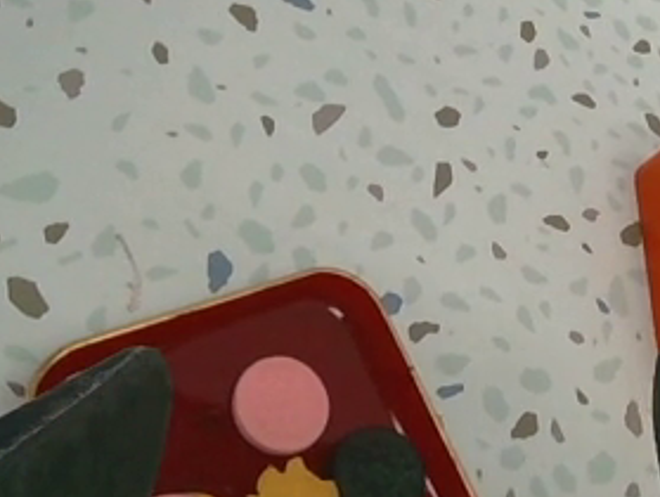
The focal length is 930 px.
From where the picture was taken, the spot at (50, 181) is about 43.7 centimetres away.
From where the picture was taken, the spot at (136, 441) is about 13.9 centimetres away.
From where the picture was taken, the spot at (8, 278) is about 41.1 centimetres away.
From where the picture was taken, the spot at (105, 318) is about 41.8 centimetres away.
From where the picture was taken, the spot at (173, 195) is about 45.7 centimetres away.
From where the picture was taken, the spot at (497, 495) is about 45.2 centimetres away.
